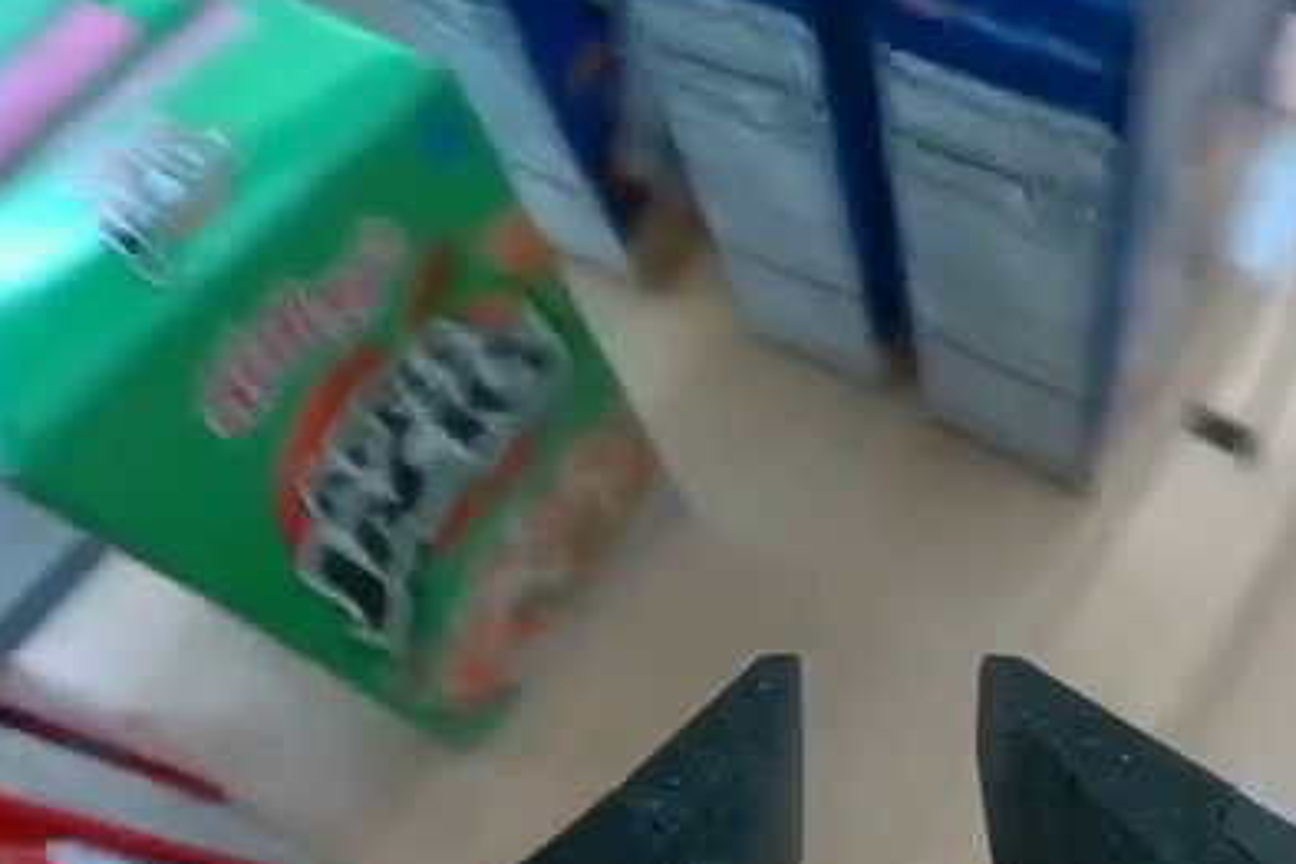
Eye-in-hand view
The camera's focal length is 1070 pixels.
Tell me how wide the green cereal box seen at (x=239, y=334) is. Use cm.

7.3cm

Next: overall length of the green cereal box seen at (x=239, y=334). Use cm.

11.5cm

